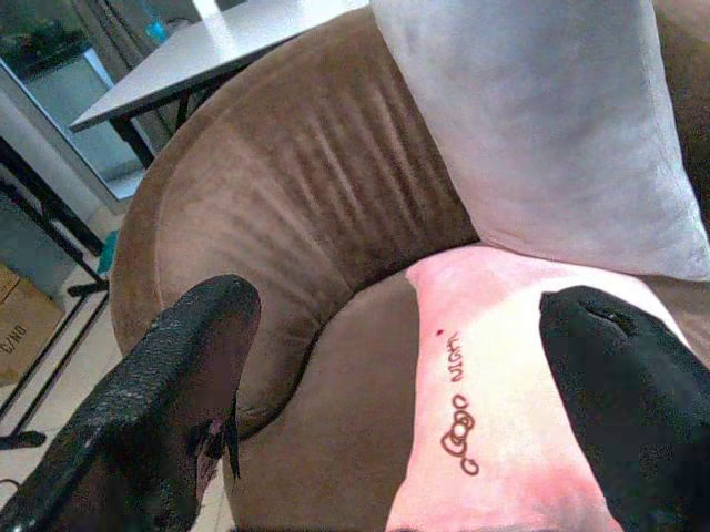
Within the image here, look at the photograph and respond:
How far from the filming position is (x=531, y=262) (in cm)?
46.9

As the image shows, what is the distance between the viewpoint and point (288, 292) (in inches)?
25.61

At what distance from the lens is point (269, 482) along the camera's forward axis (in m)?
0.557

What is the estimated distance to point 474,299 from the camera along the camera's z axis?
1.513 ft

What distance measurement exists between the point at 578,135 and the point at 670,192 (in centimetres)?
11.2

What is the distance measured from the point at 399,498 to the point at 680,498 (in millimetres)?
366

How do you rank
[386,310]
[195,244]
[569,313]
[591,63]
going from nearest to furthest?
[569,313]
[591,63]
[195,244]
[386,310]

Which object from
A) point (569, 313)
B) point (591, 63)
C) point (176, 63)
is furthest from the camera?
point (176, 63)

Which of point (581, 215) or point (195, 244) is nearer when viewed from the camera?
point (581, 215)

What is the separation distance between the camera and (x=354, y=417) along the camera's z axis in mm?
566

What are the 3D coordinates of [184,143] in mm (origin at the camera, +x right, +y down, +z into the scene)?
(-245, -171, 627)

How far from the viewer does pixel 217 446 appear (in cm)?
7.8

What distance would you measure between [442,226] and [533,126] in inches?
13.23

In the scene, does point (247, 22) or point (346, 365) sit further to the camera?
point (247, 22)

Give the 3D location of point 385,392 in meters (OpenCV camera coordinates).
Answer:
(0.032, 0.163, 0.577)

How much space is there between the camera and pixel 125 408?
0.192ft

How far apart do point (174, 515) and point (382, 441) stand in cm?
49.2

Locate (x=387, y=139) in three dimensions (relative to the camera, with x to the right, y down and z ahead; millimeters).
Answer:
(40, -183, 649)

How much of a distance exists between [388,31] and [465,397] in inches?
13.51

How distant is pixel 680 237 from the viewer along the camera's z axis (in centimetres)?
42.6

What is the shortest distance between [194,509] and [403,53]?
426 mm

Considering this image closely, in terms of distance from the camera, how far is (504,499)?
12.87 inches

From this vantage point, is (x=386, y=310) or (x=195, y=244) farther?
(x=386, y=310)
